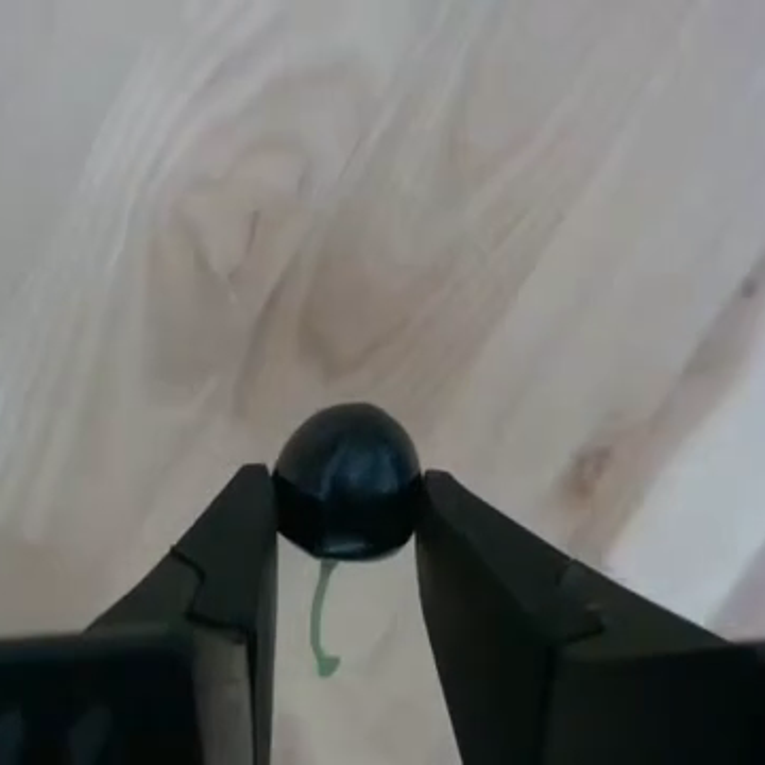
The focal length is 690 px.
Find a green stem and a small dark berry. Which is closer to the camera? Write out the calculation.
Green stem: at (326, 664), depth ≈ 16.3 cm
Small dark berry: at (347, 479), depth ≈ 9.0 cm
Compare the depths: 9.0 < 16.3
Answer: small dark berry
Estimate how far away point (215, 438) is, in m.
0.150
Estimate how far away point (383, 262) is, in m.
0.146
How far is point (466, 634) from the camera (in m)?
0.079
